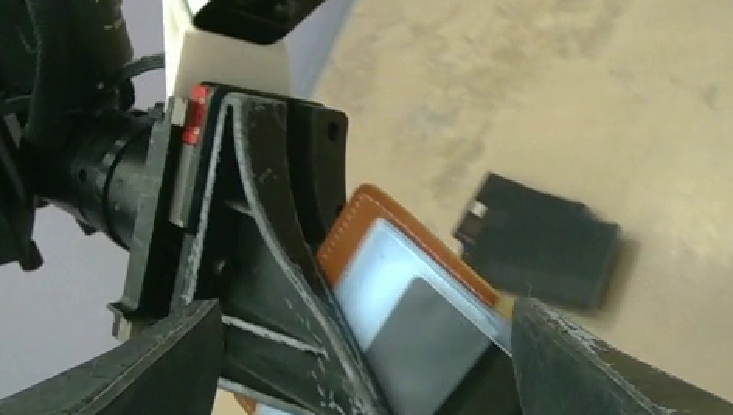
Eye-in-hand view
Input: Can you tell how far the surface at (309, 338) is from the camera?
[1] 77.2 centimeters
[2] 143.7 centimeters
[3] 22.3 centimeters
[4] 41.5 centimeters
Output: 3
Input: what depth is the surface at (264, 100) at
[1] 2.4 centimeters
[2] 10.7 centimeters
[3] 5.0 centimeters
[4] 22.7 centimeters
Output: 4
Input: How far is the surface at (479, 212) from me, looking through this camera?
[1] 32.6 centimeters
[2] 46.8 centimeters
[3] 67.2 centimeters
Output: 2
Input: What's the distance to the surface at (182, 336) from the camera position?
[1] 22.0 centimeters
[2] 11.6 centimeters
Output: 2
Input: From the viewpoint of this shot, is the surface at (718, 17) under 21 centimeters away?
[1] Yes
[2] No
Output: 2
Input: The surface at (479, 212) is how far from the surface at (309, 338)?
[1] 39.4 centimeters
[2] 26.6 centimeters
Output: 2
